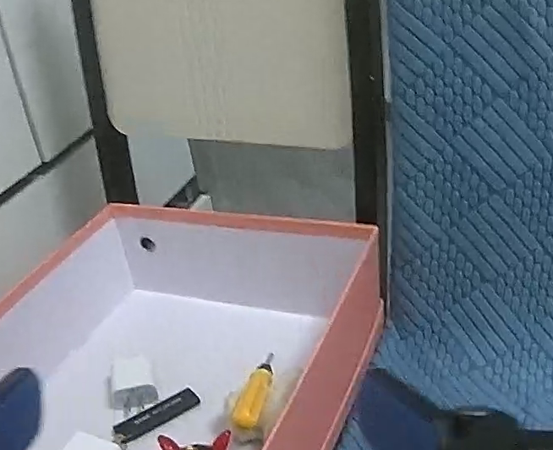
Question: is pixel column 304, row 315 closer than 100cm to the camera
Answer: yes

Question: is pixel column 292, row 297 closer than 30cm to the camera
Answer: no

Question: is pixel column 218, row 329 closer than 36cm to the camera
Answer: no

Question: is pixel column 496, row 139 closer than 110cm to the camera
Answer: yes

